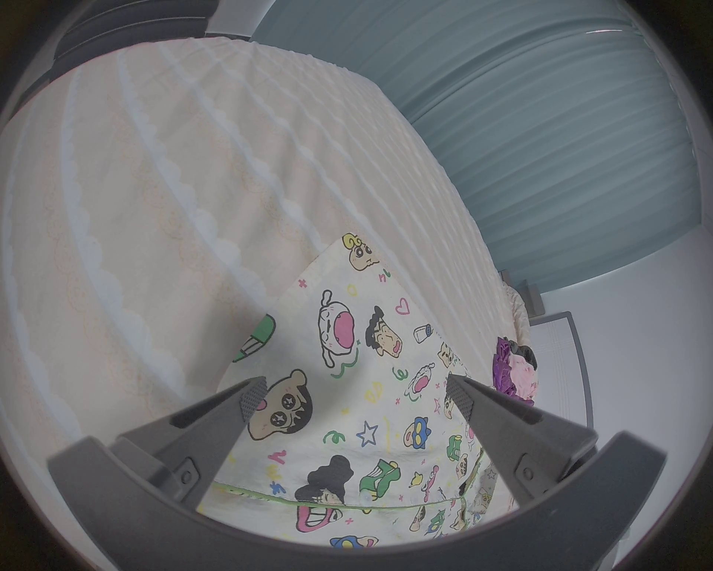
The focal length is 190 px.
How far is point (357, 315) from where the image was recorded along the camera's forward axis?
0.590 feet

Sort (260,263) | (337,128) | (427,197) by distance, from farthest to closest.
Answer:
(427,197)
(337,128)
(260,263)

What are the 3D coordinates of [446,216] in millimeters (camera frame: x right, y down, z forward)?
(280, -212, 542)

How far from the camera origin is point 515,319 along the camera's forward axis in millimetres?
984

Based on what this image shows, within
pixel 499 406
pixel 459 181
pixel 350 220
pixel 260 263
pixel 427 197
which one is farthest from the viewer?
pixel 459 181

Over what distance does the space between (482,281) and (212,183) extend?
0.779 m

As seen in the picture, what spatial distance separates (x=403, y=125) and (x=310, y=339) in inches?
34.60

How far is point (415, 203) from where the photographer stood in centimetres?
38.8

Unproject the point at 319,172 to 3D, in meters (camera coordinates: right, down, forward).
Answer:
(-0.044, -0.137, 0.212)

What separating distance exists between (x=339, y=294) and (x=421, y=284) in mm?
167

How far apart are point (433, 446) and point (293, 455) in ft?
0.671

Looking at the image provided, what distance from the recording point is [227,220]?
0.414ft

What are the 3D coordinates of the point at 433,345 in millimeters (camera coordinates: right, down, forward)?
(110, 86, 255)

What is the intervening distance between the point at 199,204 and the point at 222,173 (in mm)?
39

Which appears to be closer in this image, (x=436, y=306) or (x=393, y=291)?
(x=393, y=291)

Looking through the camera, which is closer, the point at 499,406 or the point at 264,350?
the point at 499,406

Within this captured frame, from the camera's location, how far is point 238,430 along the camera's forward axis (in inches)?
2.47

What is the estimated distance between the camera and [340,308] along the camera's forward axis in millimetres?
169

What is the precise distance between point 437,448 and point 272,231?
0.330 m

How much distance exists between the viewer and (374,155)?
0.334m

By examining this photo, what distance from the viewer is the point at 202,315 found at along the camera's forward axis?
100 millimetres

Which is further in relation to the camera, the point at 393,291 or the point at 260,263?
the point at 393,291

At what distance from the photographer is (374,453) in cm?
14.1
